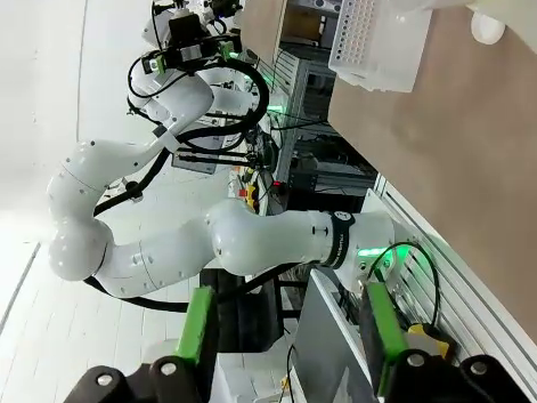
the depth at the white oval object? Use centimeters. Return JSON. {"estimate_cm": 43.2}
